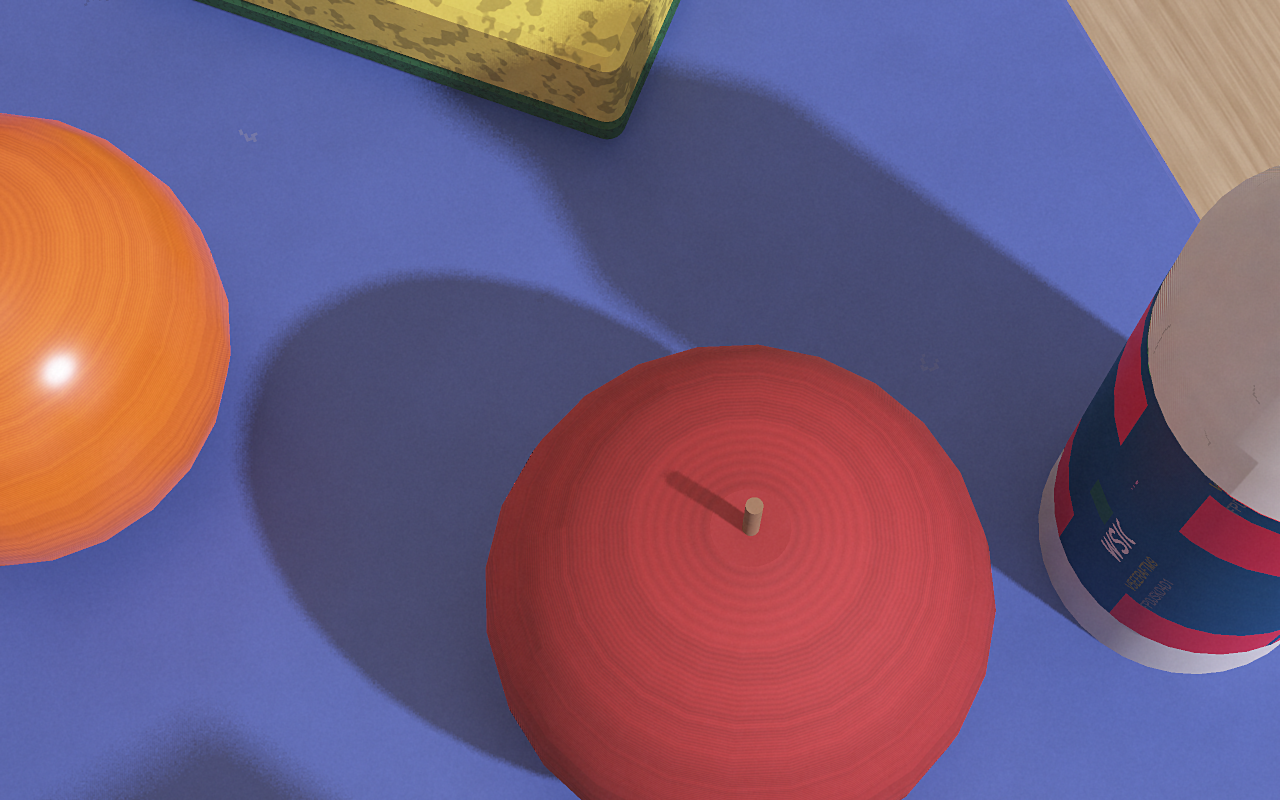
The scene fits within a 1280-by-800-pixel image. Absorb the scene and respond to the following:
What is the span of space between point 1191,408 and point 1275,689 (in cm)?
10.3

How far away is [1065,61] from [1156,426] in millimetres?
135

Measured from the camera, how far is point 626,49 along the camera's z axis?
369 mm

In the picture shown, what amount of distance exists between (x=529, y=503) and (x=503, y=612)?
0.056ft

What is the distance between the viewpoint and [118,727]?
13.81 inches

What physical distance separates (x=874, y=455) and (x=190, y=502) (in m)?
0.138

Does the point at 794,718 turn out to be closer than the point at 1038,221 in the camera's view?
Yes

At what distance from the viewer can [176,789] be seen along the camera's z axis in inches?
13.65

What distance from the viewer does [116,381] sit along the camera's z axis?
0.312 meters

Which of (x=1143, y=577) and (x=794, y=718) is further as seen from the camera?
(x=1143, y=577)

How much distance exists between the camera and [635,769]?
29.1 cm

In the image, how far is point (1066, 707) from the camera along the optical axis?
352 millimetres

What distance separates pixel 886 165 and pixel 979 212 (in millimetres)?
21

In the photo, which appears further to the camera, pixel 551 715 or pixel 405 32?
pixel 405 32

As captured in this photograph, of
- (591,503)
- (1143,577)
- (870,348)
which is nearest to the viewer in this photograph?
(591,503)

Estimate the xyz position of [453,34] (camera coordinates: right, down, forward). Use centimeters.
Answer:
(-3.5, -6.9, 37.6)

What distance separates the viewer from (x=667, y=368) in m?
0.309

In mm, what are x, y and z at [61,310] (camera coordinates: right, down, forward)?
(-90, -14, 307)

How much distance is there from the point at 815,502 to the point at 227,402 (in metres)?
0.135

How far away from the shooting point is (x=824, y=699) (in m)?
0.283

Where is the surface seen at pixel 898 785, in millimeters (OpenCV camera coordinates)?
(39, 59, 301)

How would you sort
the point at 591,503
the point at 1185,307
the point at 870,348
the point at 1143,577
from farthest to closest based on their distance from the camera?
1. the point at 870,348
2. the point at 1143,577
3. the point at 591,503
4. the point at 1185,307

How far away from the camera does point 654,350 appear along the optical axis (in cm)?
37.7
